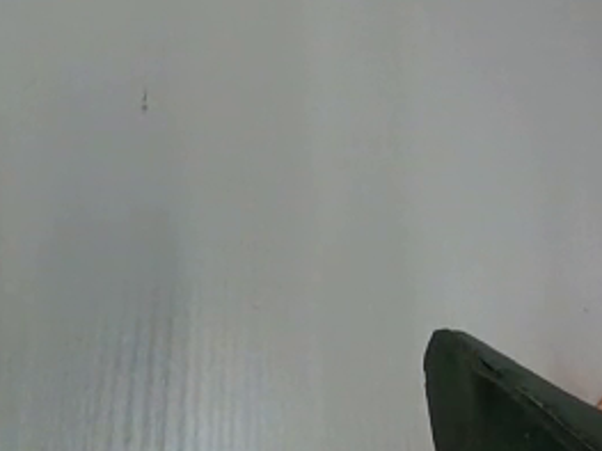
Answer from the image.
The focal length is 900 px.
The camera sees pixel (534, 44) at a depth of 0.339 meters.
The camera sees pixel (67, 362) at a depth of 0.230 meters.
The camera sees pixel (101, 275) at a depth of 0.239 meters.
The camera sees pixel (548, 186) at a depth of 0.332 meters.
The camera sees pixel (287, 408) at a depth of 0.263 meters.
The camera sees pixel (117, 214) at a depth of 0.244 meters.
